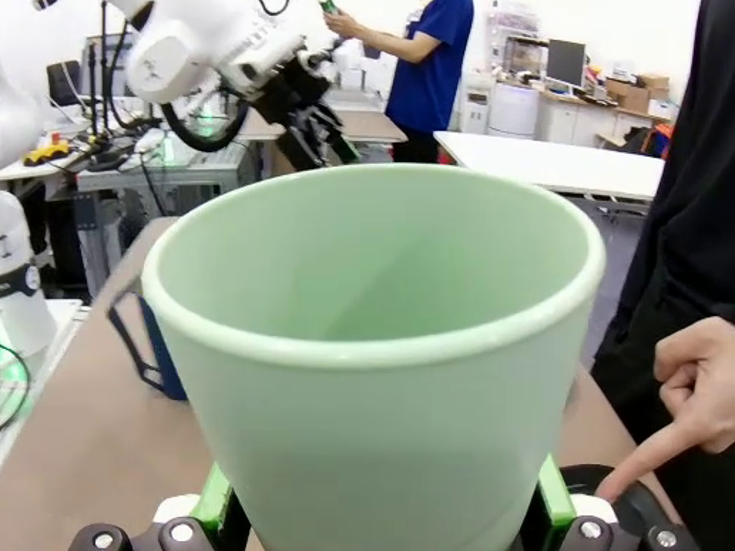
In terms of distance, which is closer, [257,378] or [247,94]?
[257,378]

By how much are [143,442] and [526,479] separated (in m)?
0.416

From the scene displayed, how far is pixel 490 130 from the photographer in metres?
4.097

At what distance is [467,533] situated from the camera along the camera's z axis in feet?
0.270

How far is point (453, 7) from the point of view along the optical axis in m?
1.710

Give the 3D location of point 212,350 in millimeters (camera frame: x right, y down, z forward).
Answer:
(-20, 10, 64)

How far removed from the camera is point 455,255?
125 mm

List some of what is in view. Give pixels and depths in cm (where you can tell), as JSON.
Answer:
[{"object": "mug", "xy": [154, 348]}, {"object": "tumbler", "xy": [385, 378], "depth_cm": 6.0}]

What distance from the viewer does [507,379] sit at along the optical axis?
0.212ft

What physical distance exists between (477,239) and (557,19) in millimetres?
5031

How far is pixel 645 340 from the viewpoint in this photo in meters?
0.530

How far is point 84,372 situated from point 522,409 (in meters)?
0.537

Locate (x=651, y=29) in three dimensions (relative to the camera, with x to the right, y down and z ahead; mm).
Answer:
(2433, -2179, 3626)

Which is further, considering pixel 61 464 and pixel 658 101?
pixel 658 101

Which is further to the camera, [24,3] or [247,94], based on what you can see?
[24,3]

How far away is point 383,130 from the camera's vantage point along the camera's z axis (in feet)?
5.557

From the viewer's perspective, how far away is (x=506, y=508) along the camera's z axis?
0.278 feet

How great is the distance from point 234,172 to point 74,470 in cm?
142.3
